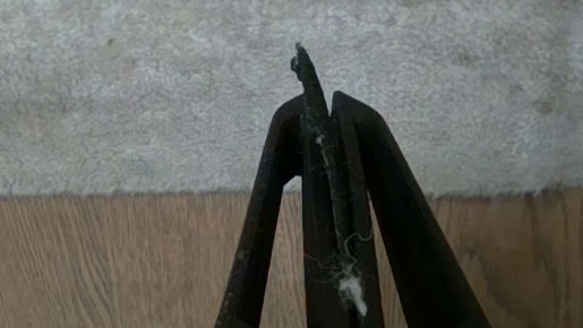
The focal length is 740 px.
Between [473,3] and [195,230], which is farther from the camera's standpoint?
[195,230]

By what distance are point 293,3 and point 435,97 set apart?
11.2 centimetres

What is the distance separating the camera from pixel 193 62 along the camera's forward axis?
48.4 cm

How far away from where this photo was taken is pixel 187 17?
1.550 ft

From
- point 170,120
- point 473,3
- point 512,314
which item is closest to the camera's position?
point 473,3

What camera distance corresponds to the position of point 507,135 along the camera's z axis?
1.631 feet

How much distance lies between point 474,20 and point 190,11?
18.2 cm

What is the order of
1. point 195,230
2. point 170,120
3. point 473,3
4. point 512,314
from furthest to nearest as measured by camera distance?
point 512,314
point 195,230
point 170,120
point 473,3

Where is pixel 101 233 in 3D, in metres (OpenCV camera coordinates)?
(-0.142, 0.052, 0.539)

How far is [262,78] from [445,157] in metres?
0.135

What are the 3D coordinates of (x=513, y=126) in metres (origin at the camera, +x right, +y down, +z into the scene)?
(0.147, -0.025, 0.495)

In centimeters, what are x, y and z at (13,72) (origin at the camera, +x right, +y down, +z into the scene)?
(-18.7, -6.1, 48.4)

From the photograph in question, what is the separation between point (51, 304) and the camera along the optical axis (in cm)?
56.3

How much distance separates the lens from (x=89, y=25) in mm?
473

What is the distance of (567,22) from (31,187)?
37.9 cm

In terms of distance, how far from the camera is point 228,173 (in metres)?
0.514

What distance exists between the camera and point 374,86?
19.26 inches

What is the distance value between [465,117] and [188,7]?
0.196 m

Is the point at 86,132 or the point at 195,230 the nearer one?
the point at 86,132

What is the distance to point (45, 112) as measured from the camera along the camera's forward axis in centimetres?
49.5

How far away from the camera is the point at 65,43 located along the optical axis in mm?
477

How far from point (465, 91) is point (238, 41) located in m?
0.153

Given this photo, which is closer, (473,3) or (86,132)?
(473,3)
